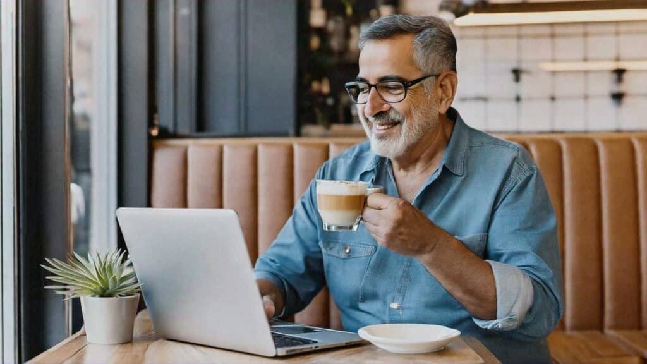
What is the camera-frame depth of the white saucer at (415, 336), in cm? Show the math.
Opposite edges: (357, 333), (461, 333)
Actual size across the view ≈ 20.1 cm
Apparent size = 461 − 357 = 104 px
Focal length ≈ 740 px
Depth = focal length × actual size ÷ apparent size = 740 × 20.1 ÷ 104 = 143.0 cm
